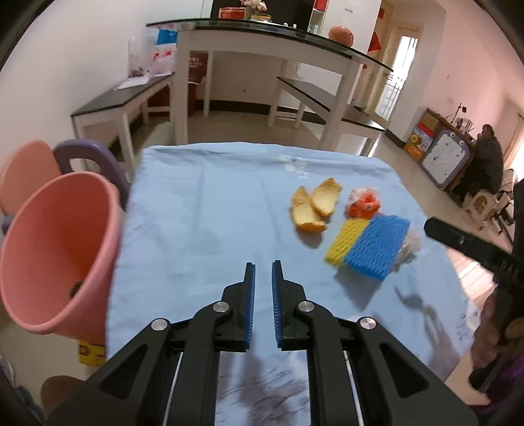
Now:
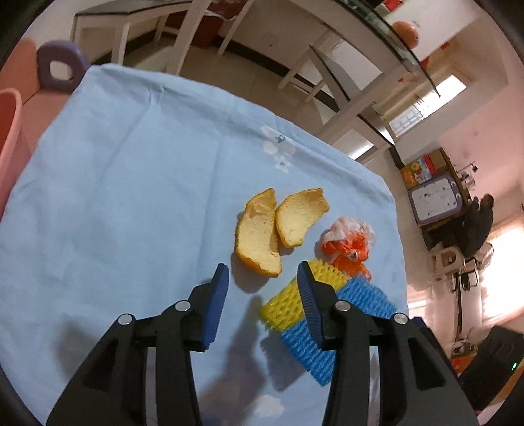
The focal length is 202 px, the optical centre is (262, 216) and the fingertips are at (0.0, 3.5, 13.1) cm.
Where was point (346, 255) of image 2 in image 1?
[364, 208]
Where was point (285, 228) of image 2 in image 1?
[320, 207]
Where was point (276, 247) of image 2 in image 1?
[319, 218]
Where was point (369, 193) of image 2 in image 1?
[370, 172]
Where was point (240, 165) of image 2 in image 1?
[277, 183]
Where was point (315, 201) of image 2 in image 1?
[331, 186]
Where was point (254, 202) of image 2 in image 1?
[295, 197]
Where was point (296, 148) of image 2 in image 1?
[306, 162]
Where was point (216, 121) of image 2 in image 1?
[251, 162]
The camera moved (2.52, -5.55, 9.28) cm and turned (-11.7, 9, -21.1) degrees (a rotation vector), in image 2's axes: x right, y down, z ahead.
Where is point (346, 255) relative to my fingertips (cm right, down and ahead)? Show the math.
Same point in image 1: (364, 208)
Lens distortion: small
With the camera's turn undone = (364, 208) rotated by (11.7, -9, 21.1) degrees = (332, 199)
Disparity in y = 199 - 255 = -56 px
Pixels from centre = 199 - 216 = -17 px
Depth = (focal length * move down - pixels from centre * move ahead) / disparity = (202 * (-5.55) - (-17) * 9.28) / (-56) = (-1121.1 - (-157.76)) / (-56) = -963.34 / (-56) = 17.2 cm
Right of the camera ≈ 7.7 cm
Down from the camera ≈ 3.6 cm
Offset = (right, down, depth) - fingertips = (7.7, 3.6, 17.2) - (0.0, 3.5, 13.1) = (7.7, 0.1, 4.1) cm
Would closing now pinch that exact spot? no
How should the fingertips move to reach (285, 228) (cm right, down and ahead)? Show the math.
Same point in image 1: (320, 207)
Lens distortion: small
With the camera's turn undone = (320, 207) rotated by (11.7, -9, 21.1) degrees = (295, 182)
Disparity in y = 182 - 228 = -46 px
Pixels from centre = 182 - 216 = -34 px
Depth = (focal length * move down - pixels from centre * move ahead) / disparity = (202 * (-5.55) - (-34) * 9.28) / (-46) = (-1121.1 - (-315.52)) / (-46) = -805.58 / (-46) = 17.5 cm
Right of the camera = (x - centre x) * depth / focal length = (285 - 262) * 17.5 / 202 = 2.0 cm
Down from the camera = (y - centre y) * depth / focal length = (228 - 216) * 17.5 / 202 = 1.0 cm
Offset = (right, down, depth) - fingertips = (2.0, 1.0, 17.5) - (0.0, 3.5, 13.1) = (2.0, -2.5, 4.4) cm
Would closing now pinch that exact spot? no
